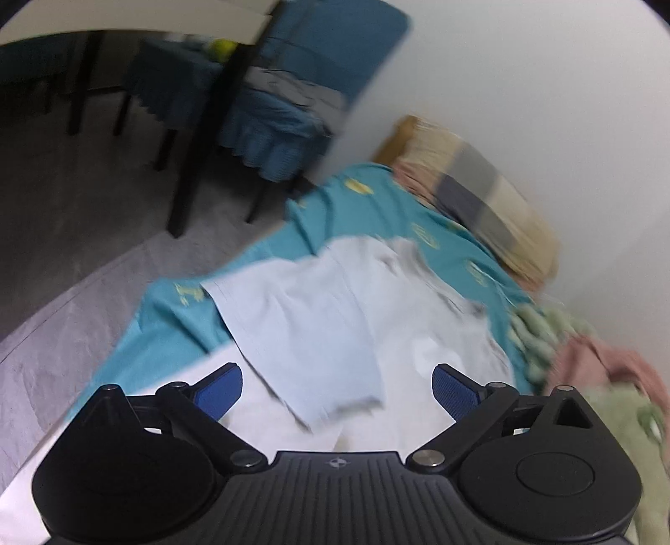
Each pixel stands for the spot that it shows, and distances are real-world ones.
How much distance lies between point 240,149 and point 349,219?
567 mm

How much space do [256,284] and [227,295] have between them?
39 mm

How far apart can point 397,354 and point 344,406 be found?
11.3 cm

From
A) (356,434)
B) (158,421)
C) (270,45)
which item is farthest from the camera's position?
(270,45)

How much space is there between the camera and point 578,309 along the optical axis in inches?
45.26

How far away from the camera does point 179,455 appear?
0.179 ft

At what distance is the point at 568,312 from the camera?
120.2cm

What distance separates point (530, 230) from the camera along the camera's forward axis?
0.940m

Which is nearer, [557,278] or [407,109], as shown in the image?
[407,109]

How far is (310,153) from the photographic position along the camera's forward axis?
963 millimetres

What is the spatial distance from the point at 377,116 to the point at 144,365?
1.192 metres

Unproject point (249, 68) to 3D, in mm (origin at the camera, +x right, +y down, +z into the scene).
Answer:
(-189, -475, 516)

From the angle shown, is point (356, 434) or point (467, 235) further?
point (467, 235)

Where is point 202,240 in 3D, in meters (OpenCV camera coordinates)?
(-0.408, -0.157, 0.866)

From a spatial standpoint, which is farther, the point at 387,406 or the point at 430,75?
the point at 430,75

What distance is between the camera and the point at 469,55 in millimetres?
843

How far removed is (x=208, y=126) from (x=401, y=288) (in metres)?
0.558

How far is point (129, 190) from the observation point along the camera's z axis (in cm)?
79.0

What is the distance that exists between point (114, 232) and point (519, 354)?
3.678 feet

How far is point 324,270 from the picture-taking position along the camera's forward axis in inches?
14.91

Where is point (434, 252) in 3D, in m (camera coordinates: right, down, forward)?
(0.217, -0.091, 0.675)

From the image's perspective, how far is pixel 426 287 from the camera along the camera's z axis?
0.537 meters

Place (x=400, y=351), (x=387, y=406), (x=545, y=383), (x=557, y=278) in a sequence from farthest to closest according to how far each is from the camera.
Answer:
(x=557, y=278) → (x=545, y=383) → (x=400, y=351) → (x=387, y=406)
